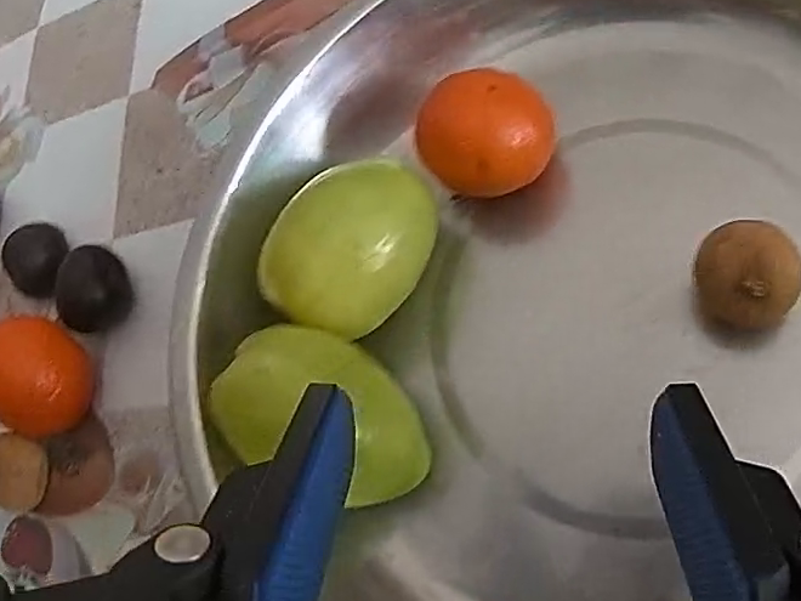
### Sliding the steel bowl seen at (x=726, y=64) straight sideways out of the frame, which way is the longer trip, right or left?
Left

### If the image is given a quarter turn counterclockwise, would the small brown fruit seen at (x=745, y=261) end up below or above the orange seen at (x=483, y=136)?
Above

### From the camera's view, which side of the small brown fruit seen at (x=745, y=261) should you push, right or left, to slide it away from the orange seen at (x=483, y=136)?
Left

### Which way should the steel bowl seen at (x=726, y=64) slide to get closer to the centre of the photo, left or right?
Left

